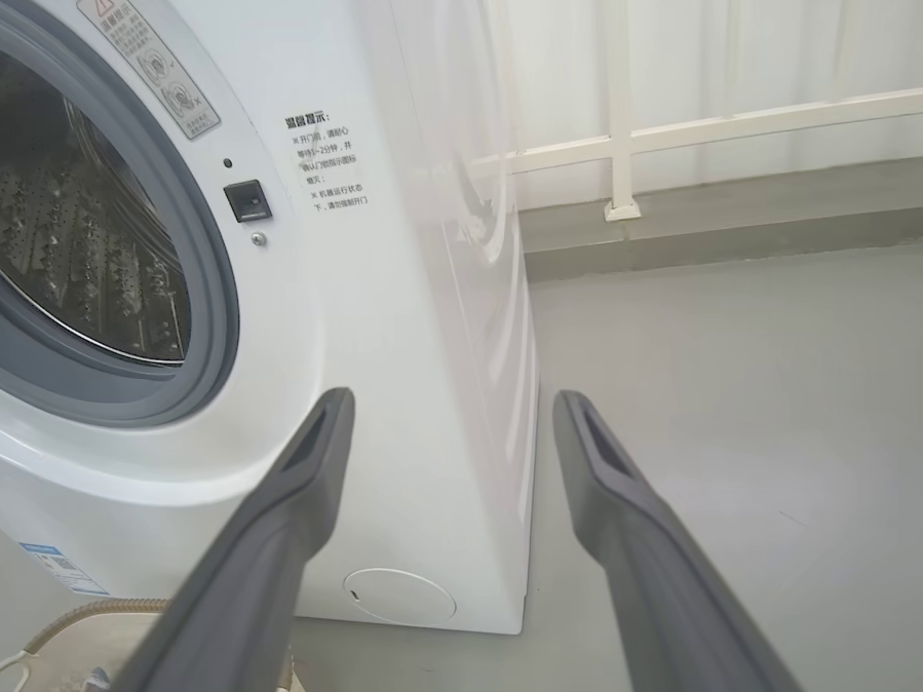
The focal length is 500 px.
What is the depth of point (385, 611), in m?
0.461
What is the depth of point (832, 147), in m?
0.966
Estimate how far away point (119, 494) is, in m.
0.442
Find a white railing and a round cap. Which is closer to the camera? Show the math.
White railing: at (757, 117), depth ≈ 86.1 cm
Round cap: at (398, 598), depth ≈ 43.9 cm
Depths: 43.9 < 86.1
Closer: round cap
